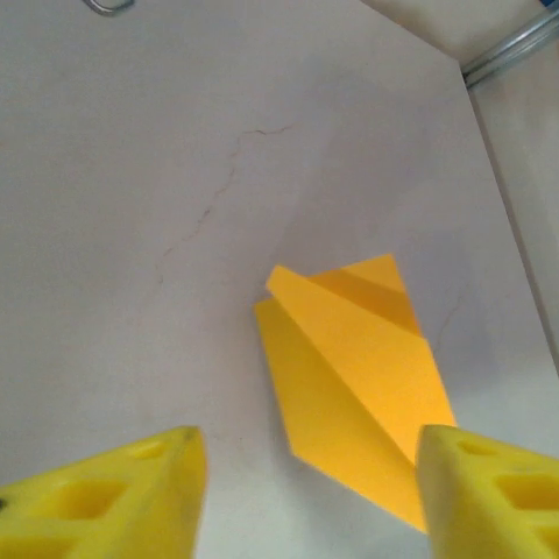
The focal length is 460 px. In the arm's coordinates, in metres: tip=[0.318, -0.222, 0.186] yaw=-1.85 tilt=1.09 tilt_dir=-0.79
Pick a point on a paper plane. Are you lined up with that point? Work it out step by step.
Paper plane: pixel (355, 373)
Going straight down, the gripper lands at: (59, 474)
Gap right in the picture ~ 0.125 m
Gap up in the picture ~ 0.054 m
Picture right, in the arm's axes = (cos(yaw), sin(yaw)) = (cos(-1.85), sin(-1.85)) = (-0.276, -0.961)
Picture up, in the arm's axes = (-sin(yaw), cos(yaw)) = (0.961, -0.276)
Move = gap right * picture right + gap up * picture up = 0.125 * (-0.276, -0.961) + 0.054 * (0.961, -0.276) = (0.017, -0.135) m
Target = tip + move = (0.318, -0.222) + (0.017, -0.135) = (0.335, -0.357) m
Distance to move = sqrt(0.017**2 + (-0.135)**2) = 0.136 m
Lined up (within 0.02 m)? 0.136 >= 0.02, so no
